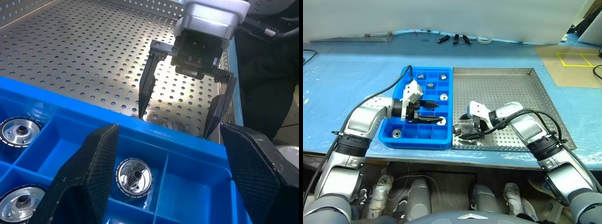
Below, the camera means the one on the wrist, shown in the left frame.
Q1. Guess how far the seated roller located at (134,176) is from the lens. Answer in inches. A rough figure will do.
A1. 6 inches

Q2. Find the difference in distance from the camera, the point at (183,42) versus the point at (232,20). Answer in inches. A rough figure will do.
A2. 2 inches

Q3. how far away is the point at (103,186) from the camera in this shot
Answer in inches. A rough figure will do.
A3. 3 inches

